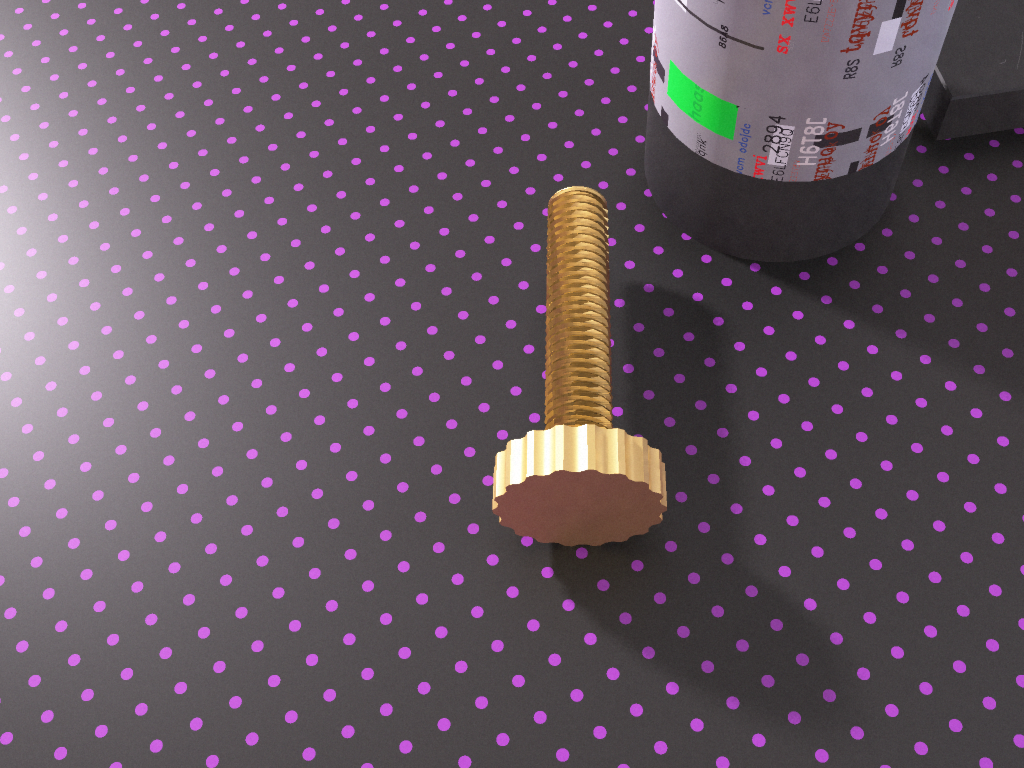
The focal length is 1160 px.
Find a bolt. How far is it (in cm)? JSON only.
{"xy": [587, 461], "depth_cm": 30.2}
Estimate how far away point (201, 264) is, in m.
0.40
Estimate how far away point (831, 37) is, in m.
0.31
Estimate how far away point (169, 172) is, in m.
0.43
